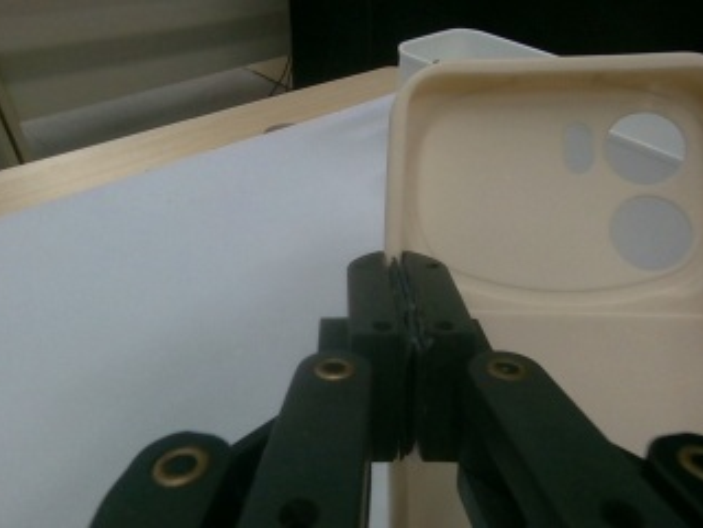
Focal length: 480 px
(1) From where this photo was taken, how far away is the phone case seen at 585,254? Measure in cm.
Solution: 10.4 centimetres
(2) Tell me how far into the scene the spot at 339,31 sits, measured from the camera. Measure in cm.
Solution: 134.0 centimetres
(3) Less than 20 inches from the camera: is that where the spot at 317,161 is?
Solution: Yes
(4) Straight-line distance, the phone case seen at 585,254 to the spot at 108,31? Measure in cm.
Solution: 152.4 centimetres
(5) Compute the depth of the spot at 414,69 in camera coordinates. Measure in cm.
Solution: 33.5 centimetres
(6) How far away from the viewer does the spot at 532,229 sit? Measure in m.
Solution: 0.106 metres
